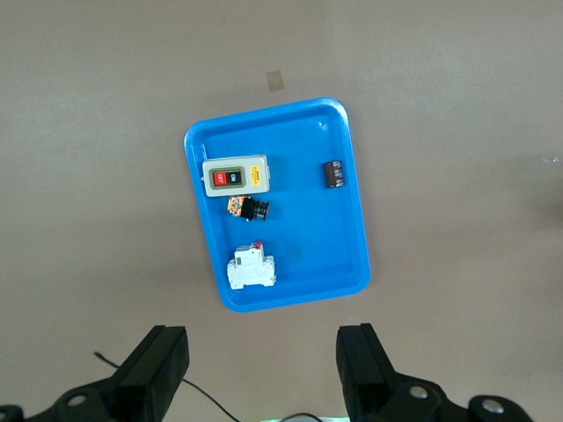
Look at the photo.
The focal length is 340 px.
- Determine the physical width of the blue tray near (313, 235). [inches]
- 10.3 inches
